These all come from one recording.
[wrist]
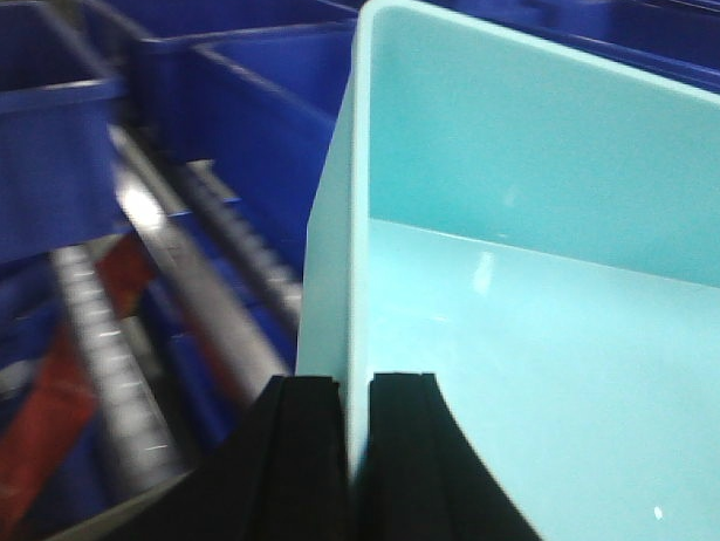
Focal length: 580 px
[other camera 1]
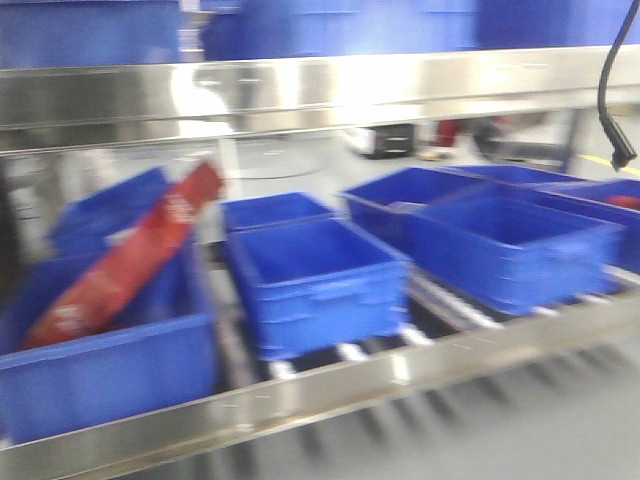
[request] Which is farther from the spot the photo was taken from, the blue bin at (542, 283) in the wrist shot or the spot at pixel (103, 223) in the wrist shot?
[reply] The spot at pixel (103, 223) in the wrist shot.
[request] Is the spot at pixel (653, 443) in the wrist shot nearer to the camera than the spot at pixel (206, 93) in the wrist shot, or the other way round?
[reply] The spot at pixel (653, 443) in the wrist shot.
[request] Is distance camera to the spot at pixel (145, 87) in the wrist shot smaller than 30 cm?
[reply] No.
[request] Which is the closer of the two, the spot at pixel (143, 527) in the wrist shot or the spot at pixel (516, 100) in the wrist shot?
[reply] The spot at pixel (143, 527) in the wrist shot.
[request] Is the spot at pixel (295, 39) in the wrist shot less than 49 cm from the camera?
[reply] No.
